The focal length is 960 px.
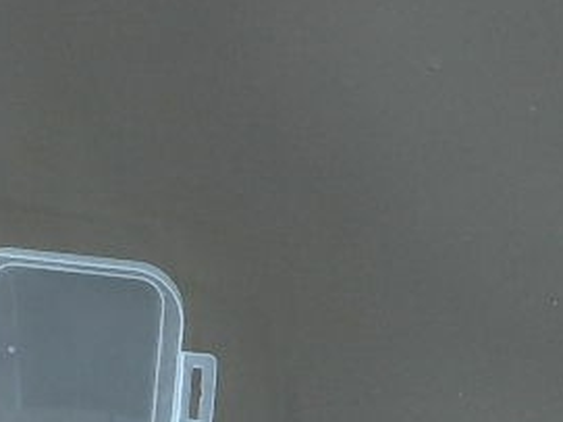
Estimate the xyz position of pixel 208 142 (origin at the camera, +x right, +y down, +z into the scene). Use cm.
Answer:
(-3.1, -3.0, 41.3)

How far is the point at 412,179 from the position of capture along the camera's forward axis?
16.17 inches

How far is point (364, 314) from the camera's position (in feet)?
1.387

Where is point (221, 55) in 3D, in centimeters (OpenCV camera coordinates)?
(-2.5, -6.6, 40.5)

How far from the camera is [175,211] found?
1.376 ft

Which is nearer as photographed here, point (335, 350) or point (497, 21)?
point (497, 21)

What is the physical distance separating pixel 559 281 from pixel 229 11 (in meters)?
0.177

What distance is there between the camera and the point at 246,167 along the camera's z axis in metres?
0.414

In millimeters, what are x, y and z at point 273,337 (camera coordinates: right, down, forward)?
(-4, 55, 427)

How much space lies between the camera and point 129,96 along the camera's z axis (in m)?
0.411

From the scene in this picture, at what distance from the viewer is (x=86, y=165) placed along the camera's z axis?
41.8 centimetres

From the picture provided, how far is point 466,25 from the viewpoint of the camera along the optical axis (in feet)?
1.303

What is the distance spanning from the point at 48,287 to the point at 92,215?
0.038 meters

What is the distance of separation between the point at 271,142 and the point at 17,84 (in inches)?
4.52

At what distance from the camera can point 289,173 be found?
413 millimetres

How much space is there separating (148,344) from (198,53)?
0.131 m

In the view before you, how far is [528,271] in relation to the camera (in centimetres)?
41.5

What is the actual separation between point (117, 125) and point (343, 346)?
0.448 feet
